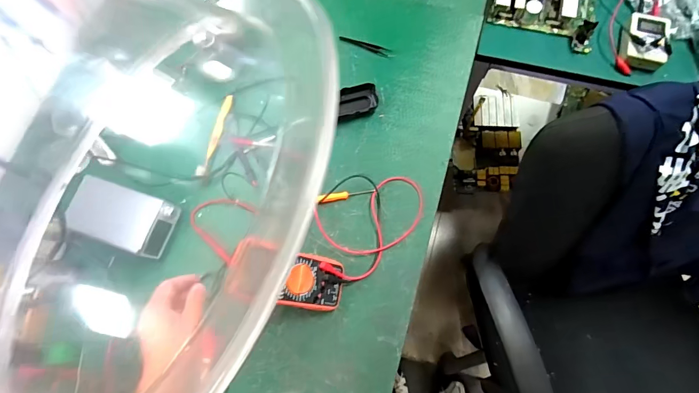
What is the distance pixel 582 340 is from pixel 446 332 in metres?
0.502

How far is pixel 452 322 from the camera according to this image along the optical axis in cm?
128.4

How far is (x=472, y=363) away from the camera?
122.3 cm

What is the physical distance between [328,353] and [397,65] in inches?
20.95

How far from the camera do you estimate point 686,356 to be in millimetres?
802

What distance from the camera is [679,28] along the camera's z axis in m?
0.703

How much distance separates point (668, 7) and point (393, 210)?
649 millimetres

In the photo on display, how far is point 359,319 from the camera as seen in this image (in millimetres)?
596

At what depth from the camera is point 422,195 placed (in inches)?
25.48

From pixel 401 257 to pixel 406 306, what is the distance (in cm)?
7.9

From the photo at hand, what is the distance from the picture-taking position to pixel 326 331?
59.5cm

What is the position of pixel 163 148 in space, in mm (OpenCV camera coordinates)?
(-324, -83, 654)

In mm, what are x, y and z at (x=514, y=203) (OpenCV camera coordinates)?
(281, 12, 639)

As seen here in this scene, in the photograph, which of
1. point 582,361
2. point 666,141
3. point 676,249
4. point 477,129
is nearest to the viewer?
point 666,141

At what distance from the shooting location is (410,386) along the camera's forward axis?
1.253m

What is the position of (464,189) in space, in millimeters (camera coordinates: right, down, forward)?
(373, -22, 1217)

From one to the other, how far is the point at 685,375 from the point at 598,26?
0.748 meters

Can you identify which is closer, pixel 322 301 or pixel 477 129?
pixel 322 301

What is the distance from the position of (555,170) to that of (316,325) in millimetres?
447

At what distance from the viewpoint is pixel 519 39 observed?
0.734m

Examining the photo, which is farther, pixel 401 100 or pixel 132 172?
pixel 401 100

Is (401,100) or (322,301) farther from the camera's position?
(401,100)

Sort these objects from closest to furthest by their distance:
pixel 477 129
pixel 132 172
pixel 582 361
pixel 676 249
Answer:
pixel 132 172
pixel 676 249
pixel 582 361
pixel 477 129
